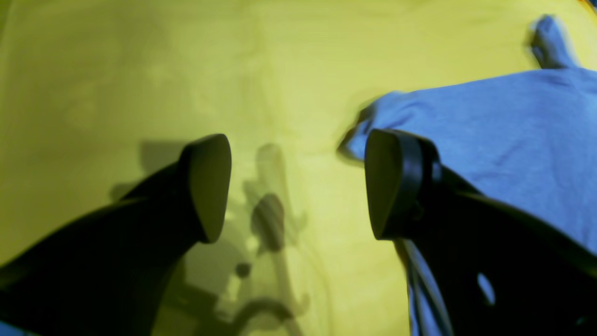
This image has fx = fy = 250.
Operator: Estimate depth: the t-shirt seen at (489,131).
Robot: Approx. 335 mm.
Operator: I'd like to know the distance between the t-shirt seen at (489,131) and the point at (272,258).
Robot: Approx. 323 mm.
Operator: Estimate how far from the lens the point at (150,24) is.
Robot: Approx. 267 mm.
Operator: camera to the point at (190,157) distance pls
Robot: Approx. 77 mm.
Operator: Is the point at (363,74) or the point at (10,242) the nearer one?
Robot: The point at (10,242).
